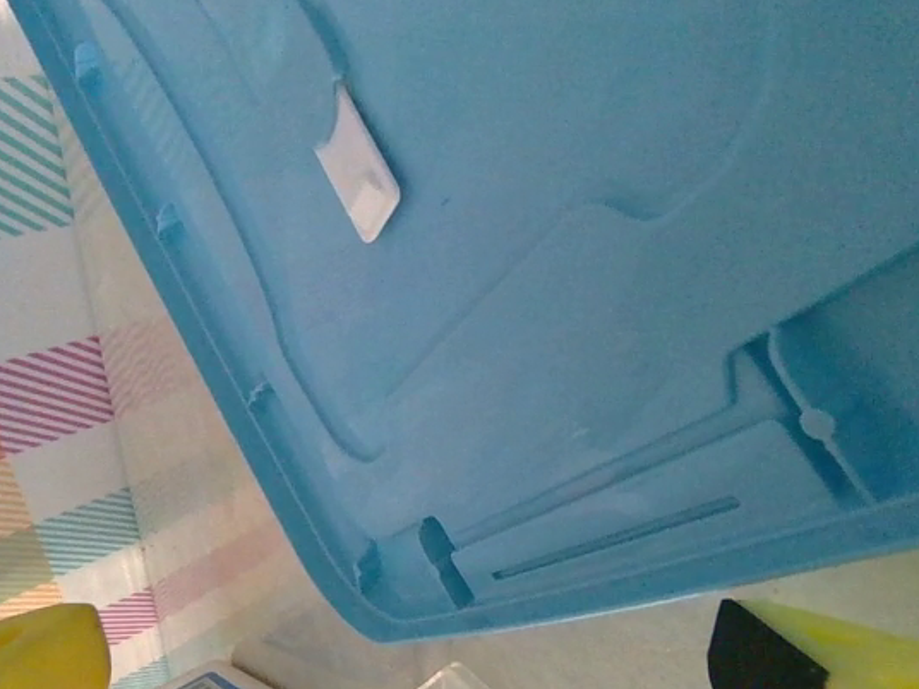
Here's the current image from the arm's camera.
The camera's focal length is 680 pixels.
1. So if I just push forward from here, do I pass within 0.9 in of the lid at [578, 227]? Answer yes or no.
No.
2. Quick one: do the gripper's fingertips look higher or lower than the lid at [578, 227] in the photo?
The gripper's fingertips are lower in the photo.
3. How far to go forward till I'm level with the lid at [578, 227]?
38 mm more.
